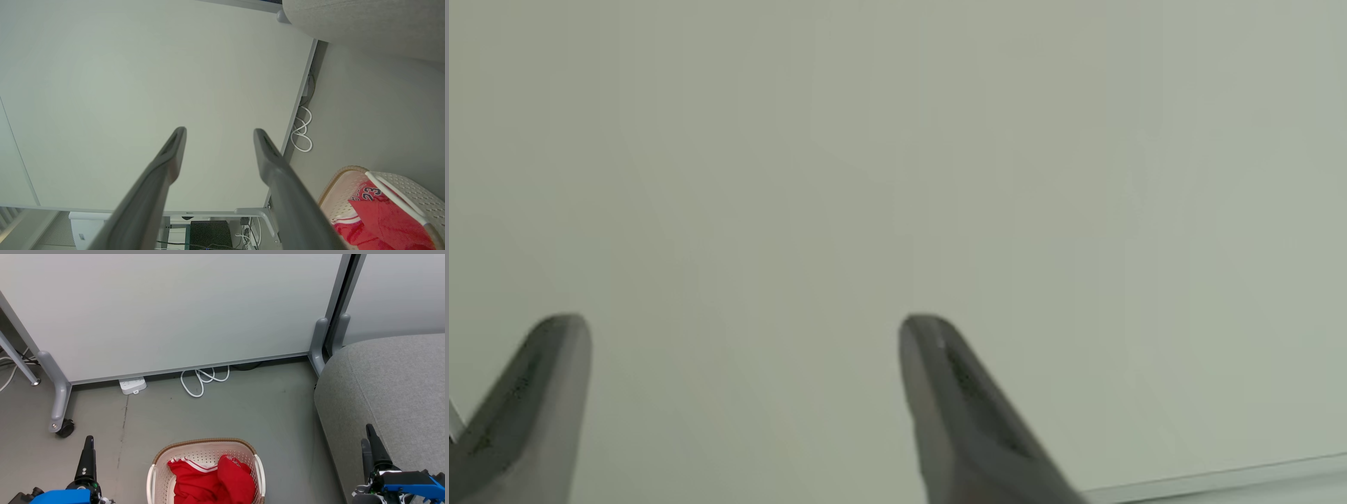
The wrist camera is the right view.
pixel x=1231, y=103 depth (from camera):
68 cm
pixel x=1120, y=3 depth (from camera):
63 cm
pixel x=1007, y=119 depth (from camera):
67 cm
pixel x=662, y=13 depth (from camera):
60 cm
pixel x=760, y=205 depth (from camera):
69 cm
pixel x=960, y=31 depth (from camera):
63 cm
